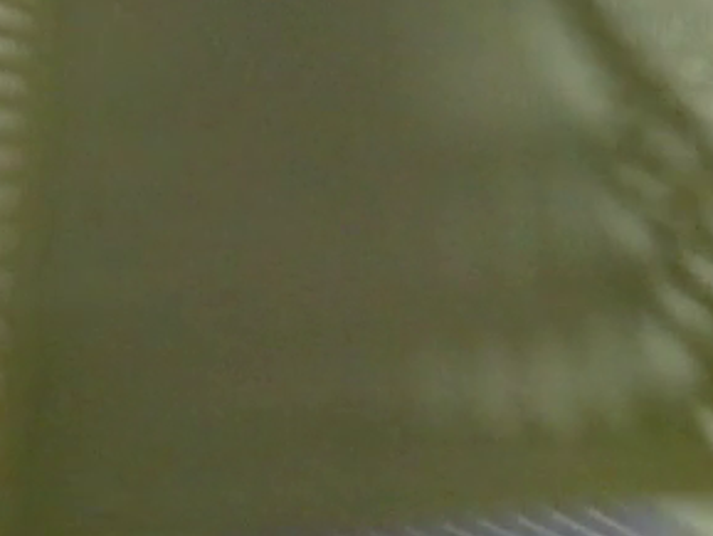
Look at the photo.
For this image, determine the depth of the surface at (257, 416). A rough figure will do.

~10 in.

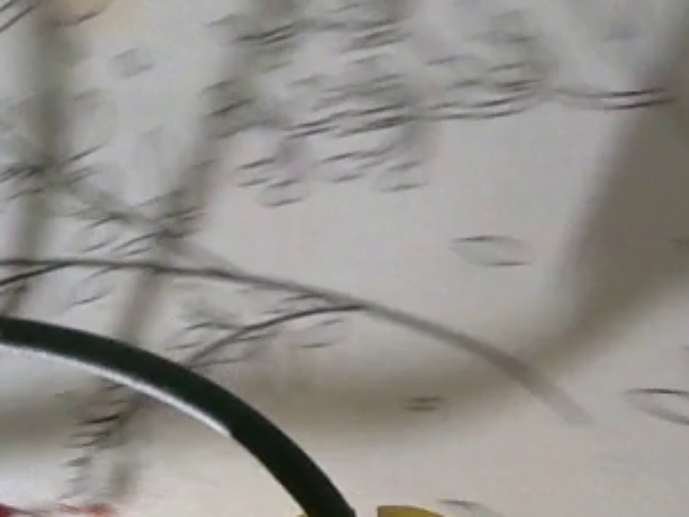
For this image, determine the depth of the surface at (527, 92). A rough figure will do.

~4 in.

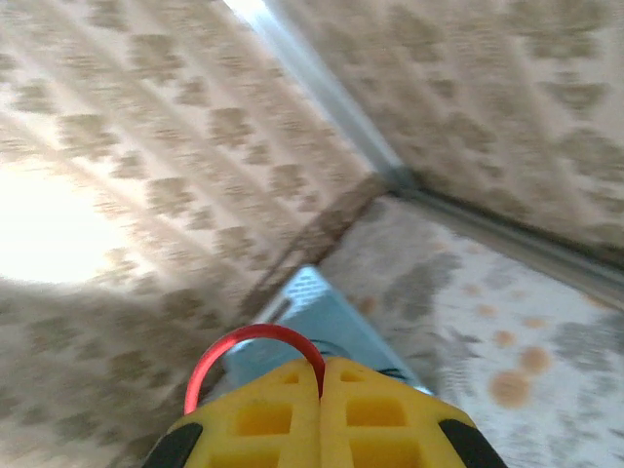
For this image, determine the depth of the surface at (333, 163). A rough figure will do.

~27 in.

